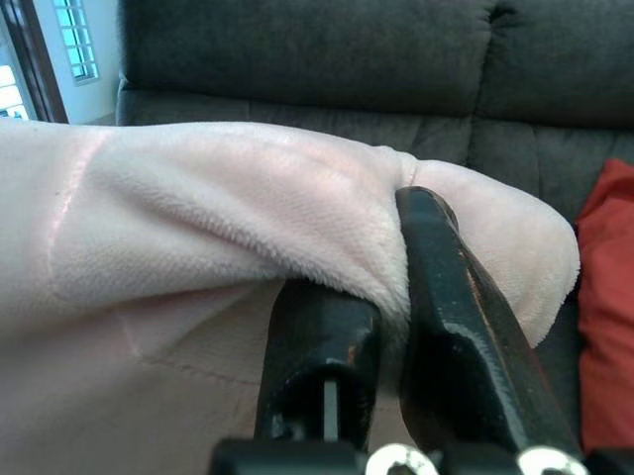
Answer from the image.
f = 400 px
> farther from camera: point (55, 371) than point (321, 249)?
Yep.
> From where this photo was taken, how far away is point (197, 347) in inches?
Roughly 3.2 inches.
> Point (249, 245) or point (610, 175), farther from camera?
Point (610, 175).
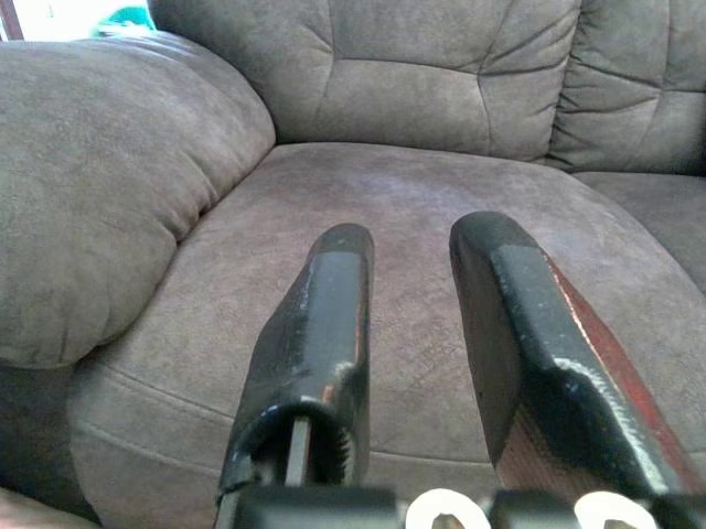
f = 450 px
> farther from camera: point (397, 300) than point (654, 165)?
Nope.
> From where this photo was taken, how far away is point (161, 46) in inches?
Roughly 23.3 inches.
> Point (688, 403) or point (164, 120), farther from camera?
Point (164, 120).
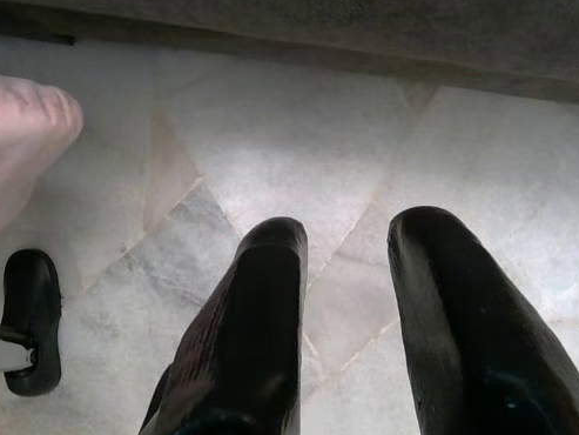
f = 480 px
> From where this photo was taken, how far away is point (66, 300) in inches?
Roughly 25.4 inches.
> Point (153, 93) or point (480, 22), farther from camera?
Point (153, 93).
